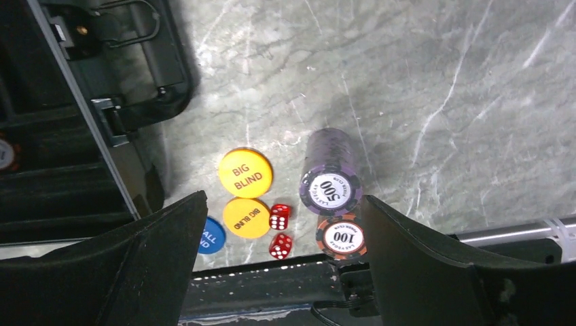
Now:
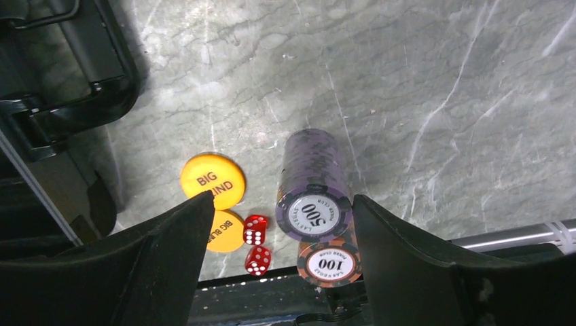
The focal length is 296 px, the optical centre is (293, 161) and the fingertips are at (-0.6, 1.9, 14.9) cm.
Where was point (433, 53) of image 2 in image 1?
[430, 66]
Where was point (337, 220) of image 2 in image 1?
[349, 196]
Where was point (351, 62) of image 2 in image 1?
[362, 73]
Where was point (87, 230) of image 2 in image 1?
[143, 207]
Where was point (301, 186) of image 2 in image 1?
[320, 166]
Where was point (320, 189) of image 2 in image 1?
[335, 168]
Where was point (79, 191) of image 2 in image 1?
[139, 175]
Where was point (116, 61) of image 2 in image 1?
[178, 71]
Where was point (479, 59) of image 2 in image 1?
[470, 70]
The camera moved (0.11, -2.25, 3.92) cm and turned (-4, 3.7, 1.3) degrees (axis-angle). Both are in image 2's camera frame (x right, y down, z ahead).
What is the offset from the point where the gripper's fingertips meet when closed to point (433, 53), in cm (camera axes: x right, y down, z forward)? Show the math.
In image 1: (430, 66)
Lens distortion: small
Corrected for the turn = (430, 66) rotated by (4, -3.7, -1.3) degrees = (408, 43)
Parallax in x = 408 − 433 = -25 px
Pixels from centre = 408 − 293 = 115 px
Depth = (focal length × move right − pixels from centre × move ahead) ÷ parallax = (296 × 0.11 − 115 × 3.92) ÷ (-25) = (32.56 − 450.8) ÷ (-25) = -418.24 ÷ (-25) = 16.7 cm
Right of the camera = (x − centre x) × depth ÷ focal length = (433 − 293) × 16.7 ÷ 296 = 7.9 cm
Down from the camera = (y − centre y) × depth ÷ focal length = (53 − 161) × 16.7 ÷ 296 = -6.1 cm
From the fingertips = (right, down, depth) − fingertips = (7.9, -6.1, 16.7) − (-0.6, 1.9, 14.9) = (8.5, -8.0, 1.8) cm
Would the fingertips close on that exact spot? no
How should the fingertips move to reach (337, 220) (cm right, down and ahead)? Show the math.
In image 1: (349, 196)
Lens distortion: small
Corrected for the turn = (349, 196) rotated by (4, -3.7, -1.3) degrees = (330, 174)
Parallax in y = 174 − 220 = -46 px
Pixels from centre = 174 − 161 = 13 px
Depth = (focal length × move down − pixels from centre × move ahead) ÷ parallax = (296 × (-2.25) − 13 × 3.92) ÷ (-46) = (-666 − 50.96) ÷ (-46) = -716.96 ÷ (-46) = 15.6 cm
Right of the camera = (x − centre x) × depth ÷ focal length = (337 − 293) × 15.6 ÷ 296 = 2.3 cm
Down from the camera = (y − centre y) × depth ÷ focal length = (220 − 161) × 15.6 ÷ 296 = 3.1 cm
From the fingertips = (right, down, depth) − fingertips = (2.3, 3.1, 15.6) − (-0.6, 1.9, 14.9) = (2.9, 1.2, 0.7) cm
Would the fingertips close on that exact spot? maybe
